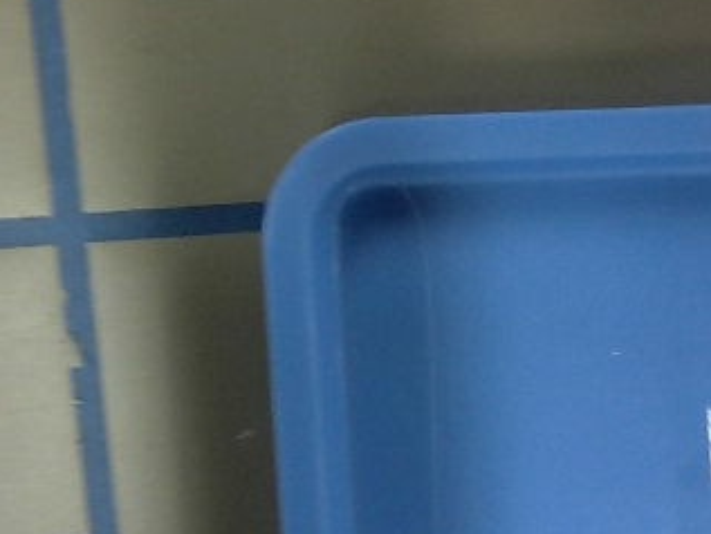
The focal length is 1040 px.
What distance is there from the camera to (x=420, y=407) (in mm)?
358

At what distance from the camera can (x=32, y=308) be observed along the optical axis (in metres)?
0.340

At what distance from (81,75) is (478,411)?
17.3 cm

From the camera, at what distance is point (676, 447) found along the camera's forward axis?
369mm

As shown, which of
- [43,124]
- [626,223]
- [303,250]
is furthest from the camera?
[626,223]

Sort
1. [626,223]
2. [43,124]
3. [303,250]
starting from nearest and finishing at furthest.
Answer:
[303,250], [43,124], [626,223]

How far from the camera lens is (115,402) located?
0.350m

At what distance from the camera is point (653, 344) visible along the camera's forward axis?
0.360m

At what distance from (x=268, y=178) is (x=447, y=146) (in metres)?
0.063

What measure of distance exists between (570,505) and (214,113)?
0.182 meters

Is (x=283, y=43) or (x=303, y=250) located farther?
(x=283, y=43)

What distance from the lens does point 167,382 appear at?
0.350 m

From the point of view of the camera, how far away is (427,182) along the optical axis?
13.40 inches

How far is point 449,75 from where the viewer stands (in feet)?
1.101

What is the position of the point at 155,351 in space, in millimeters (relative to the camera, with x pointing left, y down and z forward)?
(66, 28, 347)

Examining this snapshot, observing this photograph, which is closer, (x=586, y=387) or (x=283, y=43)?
(x=283, y=43)

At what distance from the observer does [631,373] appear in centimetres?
36.1

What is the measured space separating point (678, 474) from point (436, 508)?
0.279 ft

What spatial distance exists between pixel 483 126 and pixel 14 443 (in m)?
0.187

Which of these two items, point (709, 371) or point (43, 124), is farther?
point (709, 371)

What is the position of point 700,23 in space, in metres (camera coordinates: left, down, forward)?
(-0.113, -0.080, 0.339)

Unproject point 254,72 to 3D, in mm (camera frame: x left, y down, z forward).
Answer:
(32, -62, 330)

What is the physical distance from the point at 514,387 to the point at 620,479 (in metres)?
0.051
